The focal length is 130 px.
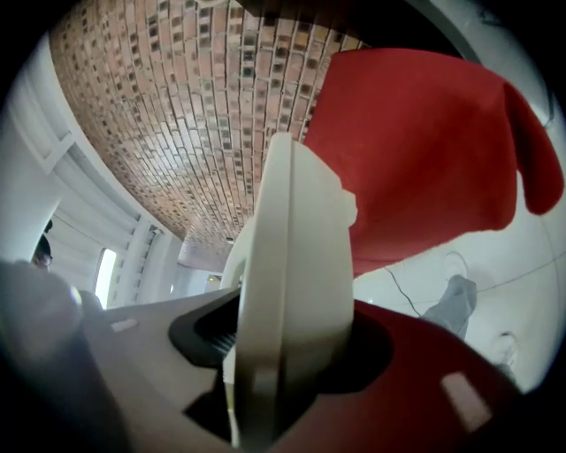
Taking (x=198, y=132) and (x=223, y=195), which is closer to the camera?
(x=198, y=132)

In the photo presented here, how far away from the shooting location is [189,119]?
52.3 centimetres

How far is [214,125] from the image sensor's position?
57.2 cm

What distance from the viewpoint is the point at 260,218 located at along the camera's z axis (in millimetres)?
74

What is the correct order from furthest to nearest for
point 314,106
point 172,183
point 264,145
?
point 172,183
point 264,145
point 314,106

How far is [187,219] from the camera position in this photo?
1474 millimetres

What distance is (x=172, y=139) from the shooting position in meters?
0.610

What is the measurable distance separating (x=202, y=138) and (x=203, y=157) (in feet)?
0.469

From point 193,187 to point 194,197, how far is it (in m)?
0.155

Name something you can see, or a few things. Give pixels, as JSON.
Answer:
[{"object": "telephone", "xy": [291, 291]}]

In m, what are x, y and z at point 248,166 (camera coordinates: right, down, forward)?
(-0.222, -0.364, 0.805)

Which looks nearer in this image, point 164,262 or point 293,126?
point 293,126

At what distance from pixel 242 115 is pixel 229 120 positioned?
0.260 feet

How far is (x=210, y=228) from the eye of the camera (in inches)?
64.03

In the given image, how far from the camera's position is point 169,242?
1910mm

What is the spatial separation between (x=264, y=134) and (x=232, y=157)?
0.855 feet

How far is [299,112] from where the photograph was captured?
50.8cm

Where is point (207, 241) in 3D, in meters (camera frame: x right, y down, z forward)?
(-1.265, 0.313, 2.059)
